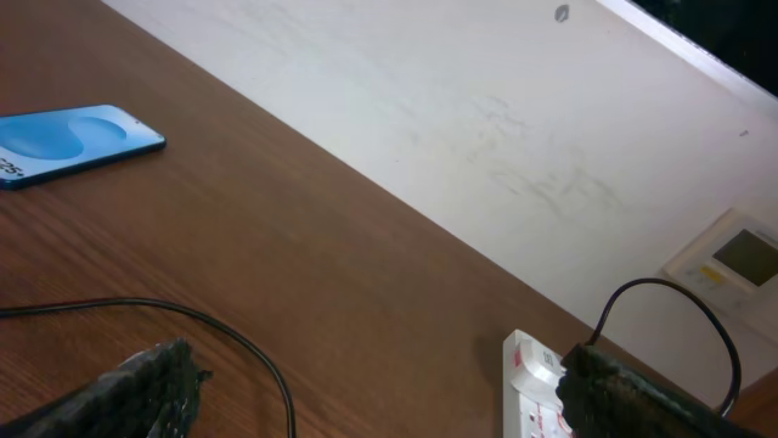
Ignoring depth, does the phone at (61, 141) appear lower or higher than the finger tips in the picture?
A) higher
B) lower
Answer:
A)
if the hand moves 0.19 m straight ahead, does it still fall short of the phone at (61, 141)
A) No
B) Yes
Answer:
B)
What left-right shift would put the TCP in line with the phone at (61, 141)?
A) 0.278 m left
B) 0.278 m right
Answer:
A)
